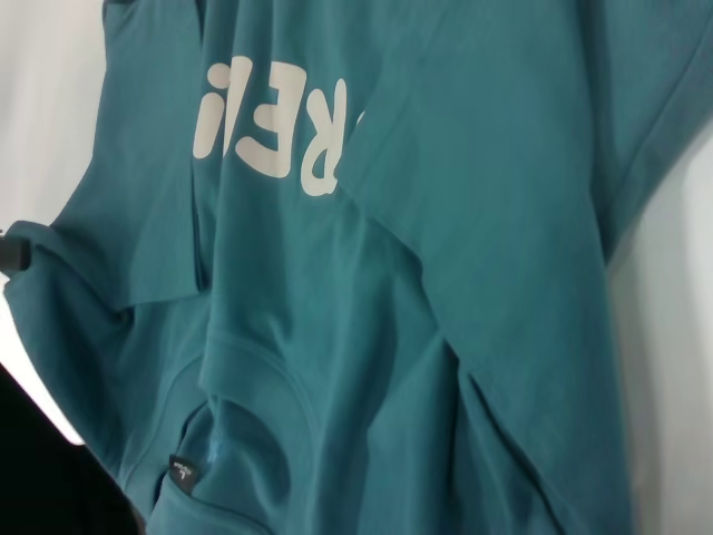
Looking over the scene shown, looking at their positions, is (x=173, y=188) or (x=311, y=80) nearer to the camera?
(x=311, y=80)

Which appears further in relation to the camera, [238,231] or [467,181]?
[238,231]

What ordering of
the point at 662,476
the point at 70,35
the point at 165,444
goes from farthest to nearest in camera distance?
1. the point at 70,35
2. the point at 165,444
3. the point at 662,476

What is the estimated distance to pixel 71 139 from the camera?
0.554 meters

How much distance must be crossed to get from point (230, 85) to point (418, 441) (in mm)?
217

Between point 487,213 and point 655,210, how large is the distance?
5.2cm

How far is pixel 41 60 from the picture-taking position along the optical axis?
62.7 centimetres

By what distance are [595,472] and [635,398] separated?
2.6 cm

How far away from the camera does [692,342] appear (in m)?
0.196

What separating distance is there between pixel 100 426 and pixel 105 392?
21 mm

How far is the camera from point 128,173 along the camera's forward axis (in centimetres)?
43.4

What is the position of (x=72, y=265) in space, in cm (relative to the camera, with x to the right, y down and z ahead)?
(-18.5, -0.4, 43.3)

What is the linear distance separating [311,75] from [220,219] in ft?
0.272

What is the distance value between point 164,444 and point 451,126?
23.9 cm

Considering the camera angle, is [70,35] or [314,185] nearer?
[314,185]

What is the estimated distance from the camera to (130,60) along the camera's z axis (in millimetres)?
434

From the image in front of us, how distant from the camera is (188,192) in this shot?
14.88 inches

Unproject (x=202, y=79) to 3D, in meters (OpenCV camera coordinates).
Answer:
(-0.088, -0.105, 0.370)

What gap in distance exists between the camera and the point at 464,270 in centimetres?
23.5

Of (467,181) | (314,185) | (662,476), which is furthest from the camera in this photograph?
(314,185)

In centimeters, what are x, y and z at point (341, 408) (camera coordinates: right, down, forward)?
(-0.9, 5.5, 27.2)

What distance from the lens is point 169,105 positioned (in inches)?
15.91

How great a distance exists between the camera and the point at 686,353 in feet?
0.648
